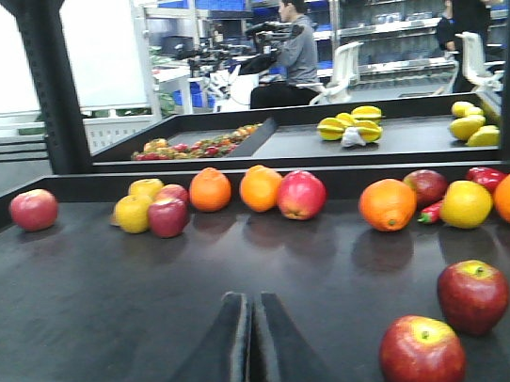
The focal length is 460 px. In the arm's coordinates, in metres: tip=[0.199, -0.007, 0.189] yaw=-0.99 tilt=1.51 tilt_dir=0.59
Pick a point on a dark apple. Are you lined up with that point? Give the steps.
Dark apple: pixel (422, 353)
Spot straight below the gripper: below the picture
Gap right in the picture ≈ 0.126 m
Gap up in the picture ≈ 0.221 m
Picture right, in the arm's axes = (cos(yaw), sin(yaw)) = (cos(-0.99), sin(-0.99)) = (0.549, -0.836)
Picture up, in the arm's axes = (-sin(yaw), cos(yaw)) = (0.836, 0.549)
Move = gap right · picture right + gap up · picture up = 0.126 · (0.549, -0.836) + 0.221 · (0.836, 0.549) = (0.254, 0.016) m
Goal = tip + move = (0.199, -0.007) + (0.254, 0.016) = (0.453, 0.009) m
Distance to move = √(0.254² + 0.016²) = 0.255 m
Lined up (within 0.02 m)? 0.255 ≥ 0.02, so no
